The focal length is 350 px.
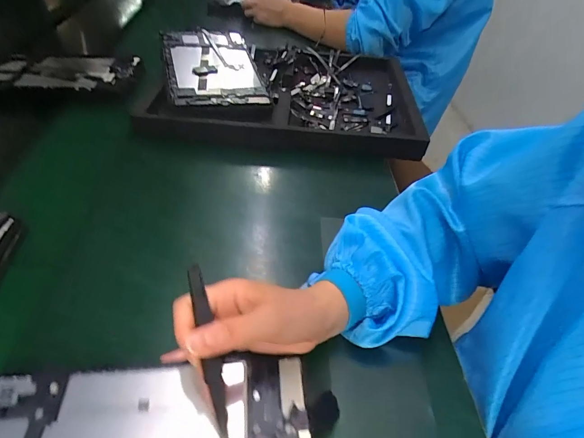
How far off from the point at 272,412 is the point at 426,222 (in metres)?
0.213

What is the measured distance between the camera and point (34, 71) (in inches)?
25.35

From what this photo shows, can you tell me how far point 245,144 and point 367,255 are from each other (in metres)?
0.296

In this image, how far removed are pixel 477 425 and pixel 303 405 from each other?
0.486 ft

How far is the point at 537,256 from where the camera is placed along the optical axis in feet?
0.813

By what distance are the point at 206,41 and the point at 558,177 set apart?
2.097 feet

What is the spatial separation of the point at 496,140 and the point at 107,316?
1.288 ft

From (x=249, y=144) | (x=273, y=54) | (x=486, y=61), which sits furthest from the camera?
(x=486, y=61)

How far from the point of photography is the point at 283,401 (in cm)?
26.6

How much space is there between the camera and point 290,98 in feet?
1.980

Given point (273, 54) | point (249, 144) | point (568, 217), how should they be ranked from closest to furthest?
1. point (568, 217)
2. point (249, 144)
3. point (273, 54)

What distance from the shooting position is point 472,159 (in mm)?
325

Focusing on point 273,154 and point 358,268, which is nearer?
point 358,268

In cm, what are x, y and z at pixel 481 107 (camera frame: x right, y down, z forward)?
(55.2, -32.4, 102.4)

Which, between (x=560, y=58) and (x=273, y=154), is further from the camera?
(x=560, y=58)

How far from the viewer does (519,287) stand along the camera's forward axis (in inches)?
10.12

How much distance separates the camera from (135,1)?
1.425 m

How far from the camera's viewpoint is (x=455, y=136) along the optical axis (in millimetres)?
1059

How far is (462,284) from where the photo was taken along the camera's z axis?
0.350 meters

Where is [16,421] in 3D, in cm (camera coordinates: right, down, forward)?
(-19.2, 14.2, 24.5)

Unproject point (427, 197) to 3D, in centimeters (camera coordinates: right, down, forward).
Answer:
(13.2, -2.1, 34.4)

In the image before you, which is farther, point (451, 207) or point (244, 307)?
point (451, 207)

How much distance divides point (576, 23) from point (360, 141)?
37.96 inches
